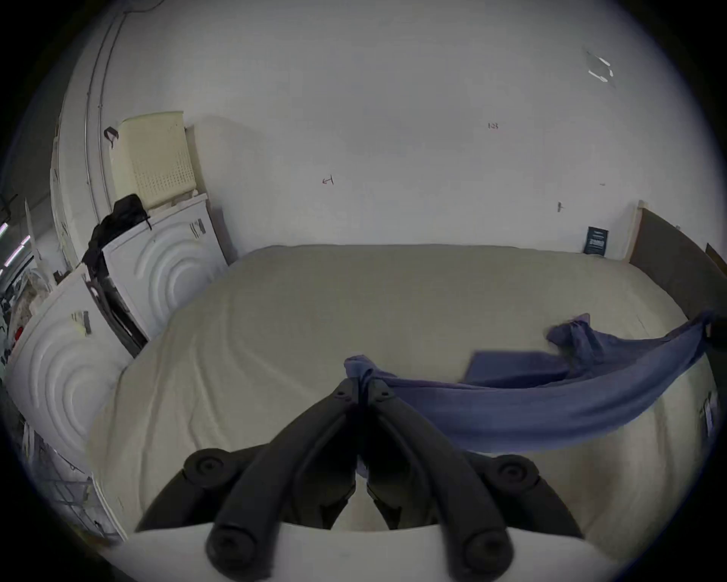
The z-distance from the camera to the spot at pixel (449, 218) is 753 mm.
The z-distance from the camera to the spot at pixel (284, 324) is 463 mm.
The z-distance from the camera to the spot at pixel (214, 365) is 366 mm.
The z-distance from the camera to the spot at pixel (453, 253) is 697 mm.
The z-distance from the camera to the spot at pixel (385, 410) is 80 mm.
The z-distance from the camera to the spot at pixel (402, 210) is 777 mm.
